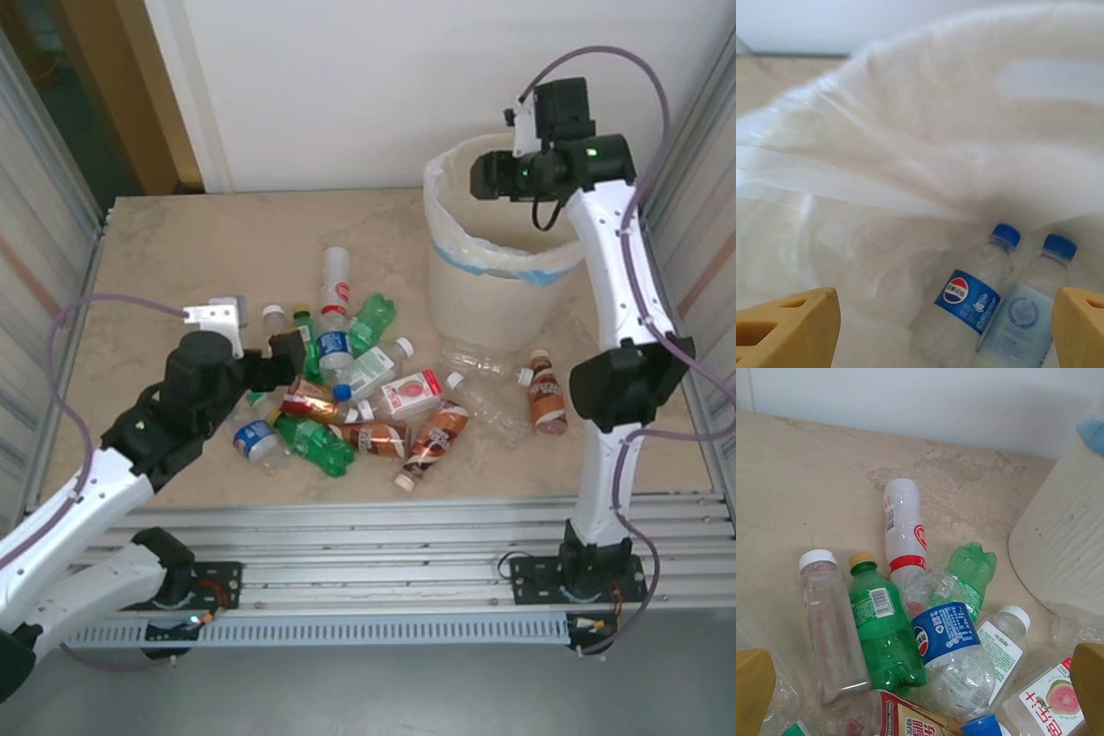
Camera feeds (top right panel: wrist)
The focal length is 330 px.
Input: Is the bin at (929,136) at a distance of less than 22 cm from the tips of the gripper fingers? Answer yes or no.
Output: Yes.
